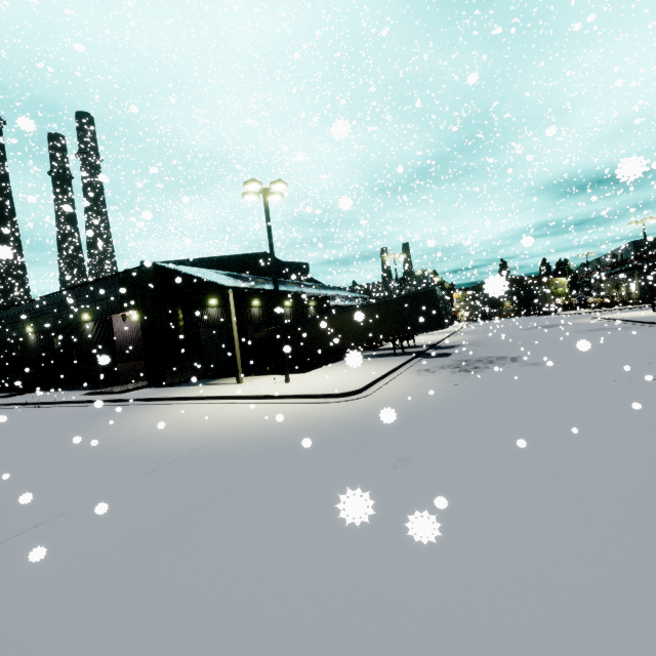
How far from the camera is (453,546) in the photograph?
3885 millimetres

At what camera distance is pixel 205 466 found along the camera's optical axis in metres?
7.35

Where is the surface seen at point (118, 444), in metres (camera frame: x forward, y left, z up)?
(10.02, 6.41, -3.56)

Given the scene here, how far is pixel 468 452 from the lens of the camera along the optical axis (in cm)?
646

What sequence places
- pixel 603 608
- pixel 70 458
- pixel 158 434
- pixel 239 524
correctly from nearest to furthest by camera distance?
pixel 603 608, pixel 239 524, pixel 70 458, pixel 158 434

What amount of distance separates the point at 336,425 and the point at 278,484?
11.1 feet

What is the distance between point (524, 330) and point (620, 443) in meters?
32.4

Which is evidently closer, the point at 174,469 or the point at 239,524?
the point at 239,524

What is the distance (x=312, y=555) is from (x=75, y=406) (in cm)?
2072

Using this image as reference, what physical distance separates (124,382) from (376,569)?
2479 centimetres

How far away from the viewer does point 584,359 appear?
14680 mm

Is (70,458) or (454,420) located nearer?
(454,420)

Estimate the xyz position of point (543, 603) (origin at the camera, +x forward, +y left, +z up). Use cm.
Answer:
(302, -199, -253)

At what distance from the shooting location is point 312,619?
3.14m

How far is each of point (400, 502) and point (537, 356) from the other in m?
15.6

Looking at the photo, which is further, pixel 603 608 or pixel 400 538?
pixel 400 538

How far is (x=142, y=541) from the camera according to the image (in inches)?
187

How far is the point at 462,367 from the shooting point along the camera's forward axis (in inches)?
645

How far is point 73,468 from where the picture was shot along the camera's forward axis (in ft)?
27.3

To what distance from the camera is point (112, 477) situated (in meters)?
7.43

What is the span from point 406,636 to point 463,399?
8382 millimetres

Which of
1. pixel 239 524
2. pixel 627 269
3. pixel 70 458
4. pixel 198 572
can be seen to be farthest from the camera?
pixel 627 269

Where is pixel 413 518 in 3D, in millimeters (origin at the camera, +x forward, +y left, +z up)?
(1834, -479, -1063)
